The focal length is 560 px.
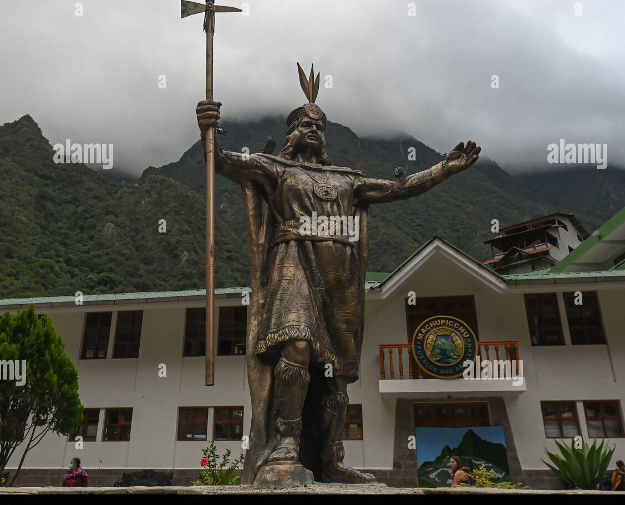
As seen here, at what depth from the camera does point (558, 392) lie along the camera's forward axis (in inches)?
553

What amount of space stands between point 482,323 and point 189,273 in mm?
22715

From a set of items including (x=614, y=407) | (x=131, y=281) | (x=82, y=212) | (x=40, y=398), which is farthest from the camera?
(x=82, y=212)

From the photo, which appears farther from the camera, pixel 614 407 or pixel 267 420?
pixel 614 407

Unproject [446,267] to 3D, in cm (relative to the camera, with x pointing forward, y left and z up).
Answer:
(1532, -369, -40)

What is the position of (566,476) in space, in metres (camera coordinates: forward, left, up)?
(12.69, -5.84, -5.16)

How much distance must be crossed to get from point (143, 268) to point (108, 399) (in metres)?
19.9

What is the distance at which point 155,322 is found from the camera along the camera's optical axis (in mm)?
16397

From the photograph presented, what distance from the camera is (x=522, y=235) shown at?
3802cm

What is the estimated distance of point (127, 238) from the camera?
38148 millimetres

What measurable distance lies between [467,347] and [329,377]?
975 cm

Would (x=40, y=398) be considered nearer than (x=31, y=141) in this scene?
Yes

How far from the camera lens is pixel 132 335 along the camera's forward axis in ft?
54.1

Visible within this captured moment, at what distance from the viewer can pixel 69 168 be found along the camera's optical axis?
4444cm

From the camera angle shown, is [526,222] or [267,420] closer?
[267,420]

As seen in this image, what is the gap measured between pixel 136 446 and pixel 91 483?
1.40 meters

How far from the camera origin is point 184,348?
52.4 feet

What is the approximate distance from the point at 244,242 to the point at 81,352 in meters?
23.3

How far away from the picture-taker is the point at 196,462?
1471 centimetres

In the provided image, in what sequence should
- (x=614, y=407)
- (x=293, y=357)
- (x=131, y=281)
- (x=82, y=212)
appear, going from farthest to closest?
(x=82, y=212)
(x=131, y=281)
(x=614, y=407)
(x=293, y=357)

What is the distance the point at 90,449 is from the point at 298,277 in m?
13.2

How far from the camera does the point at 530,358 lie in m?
14.5
